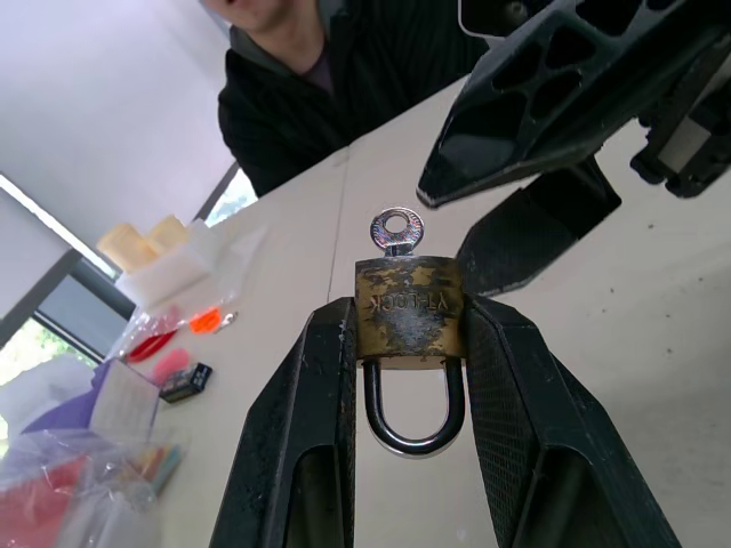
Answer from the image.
For the log: distance between the brass padlock located at <409, 319> and the key located at <394, 231>? Report lengths in millimetres. No need to be exact.
Answer:
28 mm.
How far away from the viewer does the key located at <394, 231> sit? Report lengths in millimetres. No need to be exact.
Answer:
112 mm.
Let me know whether the brass padlock located at <409, 319> is farther from the camera than 40 mm.
Answer:
Yes.
Which sits closer to the camera, the spot at <647, 397> or the spot at <650, 79>, in this frame?
Answer:
The spot at <650, 79>.
How far is the spot at <650, 79> from the spot at <647, 397>? Report lengths in millimetres. No need to be exact.
Answer:
166 mm.
